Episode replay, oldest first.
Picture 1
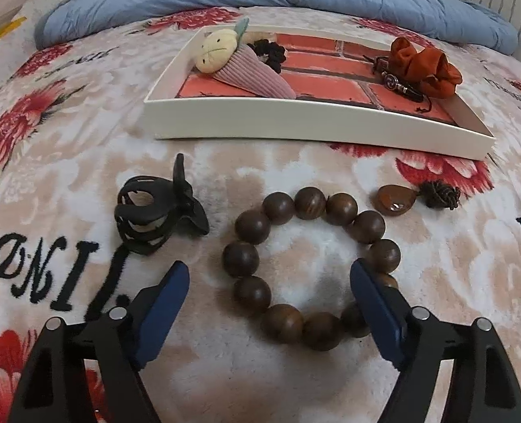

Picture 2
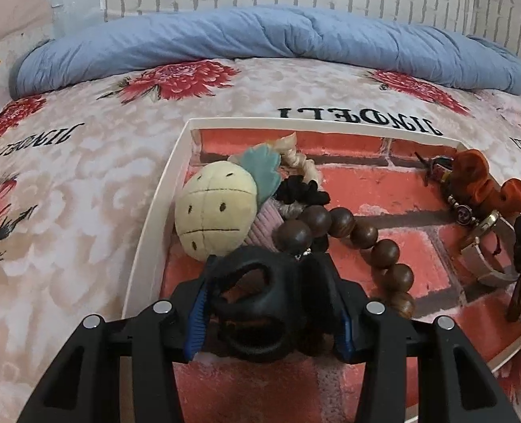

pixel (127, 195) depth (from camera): 191 millimeters.
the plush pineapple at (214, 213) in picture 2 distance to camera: 122 millimeters.
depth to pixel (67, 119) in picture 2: 324 millimeters.
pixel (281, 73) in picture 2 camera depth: 434 millimeters.
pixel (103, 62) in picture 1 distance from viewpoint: 313 millimeters.
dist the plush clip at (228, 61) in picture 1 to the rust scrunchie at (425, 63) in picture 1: 218 millimeters.
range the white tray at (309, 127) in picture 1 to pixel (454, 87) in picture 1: 220 millimeters.
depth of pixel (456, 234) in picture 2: 168 millimeters.
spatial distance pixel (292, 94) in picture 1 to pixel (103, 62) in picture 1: 362 millimeters.
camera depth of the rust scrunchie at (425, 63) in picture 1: 193 millimeters.
